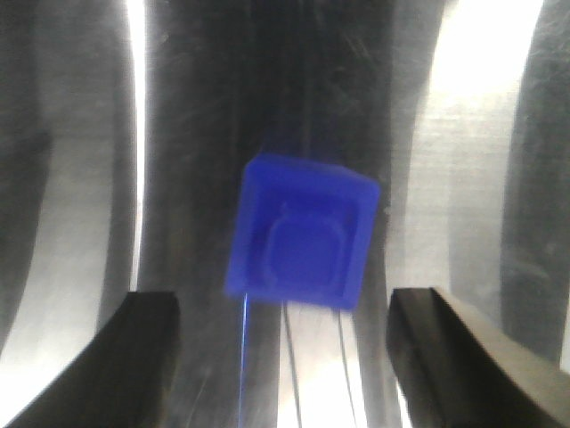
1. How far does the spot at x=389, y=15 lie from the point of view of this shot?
20.4cm
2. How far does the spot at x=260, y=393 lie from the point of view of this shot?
22.5cm
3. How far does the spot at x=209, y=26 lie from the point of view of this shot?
20.3cm
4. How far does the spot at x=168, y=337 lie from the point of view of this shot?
9.4cm
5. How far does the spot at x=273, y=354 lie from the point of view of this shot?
22.3cm
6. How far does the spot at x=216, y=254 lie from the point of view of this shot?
21.6cm
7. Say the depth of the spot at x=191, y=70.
20.5cm
